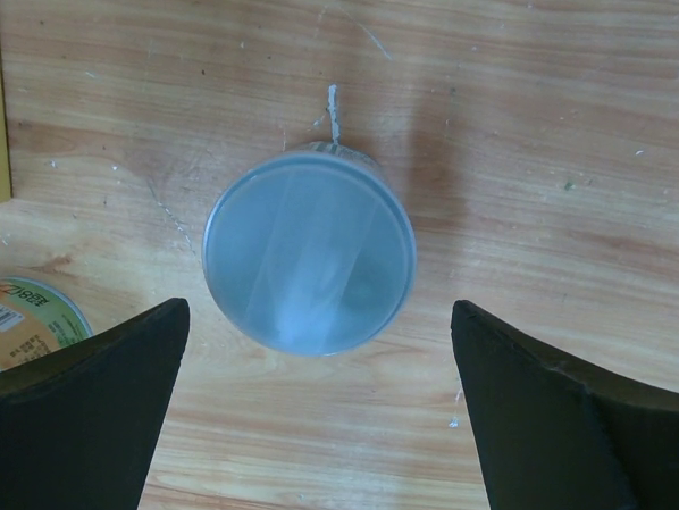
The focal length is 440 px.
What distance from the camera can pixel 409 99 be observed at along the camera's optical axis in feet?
0.615

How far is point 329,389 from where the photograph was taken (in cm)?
23.6

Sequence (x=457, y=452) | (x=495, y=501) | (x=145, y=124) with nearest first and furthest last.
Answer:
(x=495, y=501) → (x=145, y=124) → (x=457, y=452)

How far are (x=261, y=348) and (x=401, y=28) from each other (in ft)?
0.537

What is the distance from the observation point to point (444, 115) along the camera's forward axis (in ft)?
0.619

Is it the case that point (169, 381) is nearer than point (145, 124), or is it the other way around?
point (169, 381)

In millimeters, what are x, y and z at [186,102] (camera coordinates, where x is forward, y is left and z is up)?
(192, 67, 67)

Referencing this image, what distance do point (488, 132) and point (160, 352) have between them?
0.155m

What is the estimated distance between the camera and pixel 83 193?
20.8 cm

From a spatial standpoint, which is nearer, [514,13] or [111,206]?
[514,13]

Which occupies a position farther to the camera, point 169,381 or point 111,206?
point 111,206

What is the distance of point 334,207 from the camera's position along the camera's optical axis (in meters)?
0.132

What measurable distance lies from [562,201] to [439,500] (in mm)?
183

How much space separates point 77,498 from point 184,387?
0.155m

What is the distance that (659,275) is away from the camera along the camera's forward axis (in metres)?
0.207

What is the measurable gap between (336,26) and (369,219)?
0.096m

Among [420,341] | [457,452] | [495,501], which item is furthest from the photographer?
[457,452]

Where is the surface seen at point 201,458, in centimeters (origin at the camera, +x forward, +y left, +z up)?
(25.6, 8.1, -11.9)

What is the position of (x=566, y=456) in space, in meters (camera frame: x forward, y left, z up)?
(0.073, -0.038, -0.033)

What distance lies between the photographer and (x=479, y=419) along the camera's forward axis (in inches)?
4.69

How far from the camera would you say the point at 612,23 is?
174 millimetres

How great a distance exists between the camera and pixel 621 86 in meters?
0.182

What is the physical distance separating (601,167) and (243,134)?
15.8 cm
